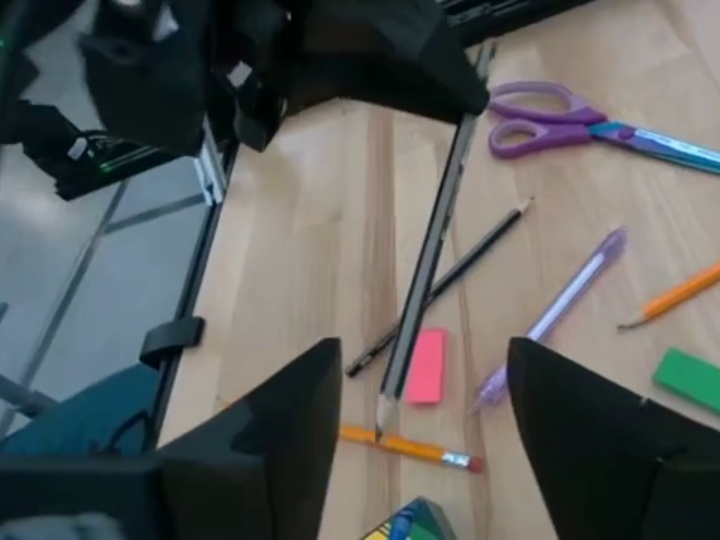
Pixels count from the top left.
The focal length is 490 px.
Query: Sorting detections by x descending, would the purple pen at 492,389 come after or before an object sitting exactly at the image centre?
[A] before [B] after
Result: [A] before
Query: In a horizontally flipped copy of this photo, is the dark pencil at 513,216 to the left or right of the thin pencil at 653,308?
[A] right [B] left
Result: [A] right
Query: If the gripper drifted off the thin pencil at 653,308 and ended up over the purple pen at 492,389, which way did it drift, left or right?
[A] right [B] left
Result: [B] left
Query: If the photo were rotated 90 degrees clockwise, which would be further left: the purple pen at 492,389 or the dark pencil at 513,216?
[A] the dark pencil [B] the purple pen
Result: [B] the purple pen
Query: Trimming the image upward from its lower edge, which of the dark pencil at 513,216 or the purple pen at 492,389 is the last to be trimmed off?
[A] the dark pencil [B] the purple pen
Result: [A] the dark pencil
